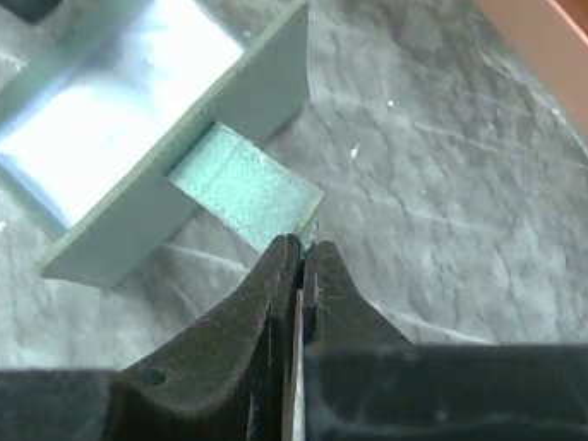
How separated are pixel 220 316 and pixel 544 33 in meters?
0.198

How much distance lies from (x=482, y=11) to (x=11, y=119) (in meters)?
0.191

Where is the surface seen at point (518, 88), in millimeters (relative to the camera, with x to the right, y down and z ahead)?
(93, -54, 271)

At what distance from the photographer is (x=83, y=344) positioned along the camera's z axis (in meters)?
0.251

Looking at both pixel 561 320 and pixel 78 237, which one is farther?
pixel 561 320

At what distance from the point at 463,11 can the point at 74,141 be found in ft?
0.537

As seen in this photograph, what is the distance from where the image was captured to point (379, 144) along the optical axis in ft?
0.870

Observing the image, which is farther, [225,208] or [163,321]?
[163,321]

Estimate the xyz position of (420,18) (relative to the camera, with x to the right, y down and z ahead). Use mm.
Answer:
(53, -84, 272)

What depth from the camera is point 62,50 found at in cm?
25.9

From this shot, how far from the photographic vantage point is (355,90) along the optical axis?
267 mm

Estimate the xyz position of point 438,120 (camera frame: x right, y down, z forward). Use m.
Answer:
(0.058, -0.040, 0.267)

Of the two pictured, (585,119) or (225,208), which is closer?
(225,208)

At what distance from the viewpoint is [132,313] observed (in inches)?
9.97

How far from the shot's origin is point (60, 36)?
0.858 ft

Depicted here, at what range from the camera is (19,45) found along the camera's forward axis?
0.263 meters

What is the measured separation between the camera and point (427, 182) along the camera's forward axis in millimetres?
264

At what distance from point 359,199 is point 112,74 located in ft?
0.346

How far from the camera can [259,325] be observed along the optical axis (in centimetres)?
9.6

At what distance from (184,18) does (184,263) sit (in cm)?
9.6

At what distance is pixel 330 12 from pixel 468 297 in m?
0.127
